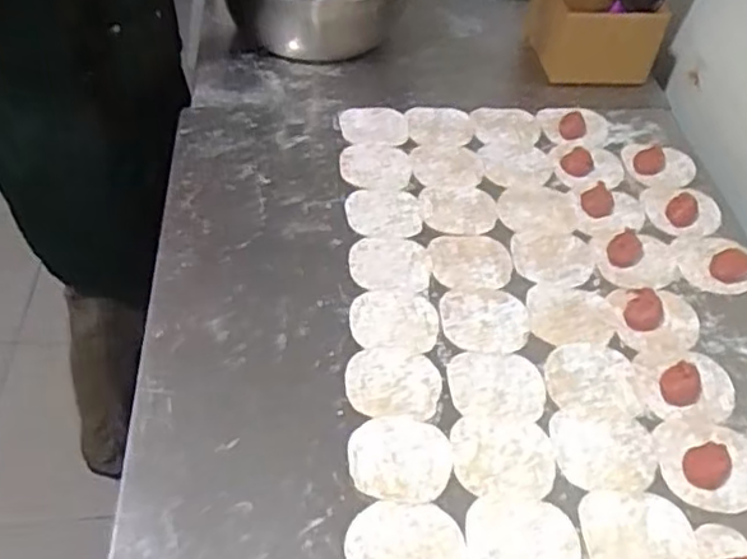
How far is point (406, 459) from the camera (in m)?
0.60
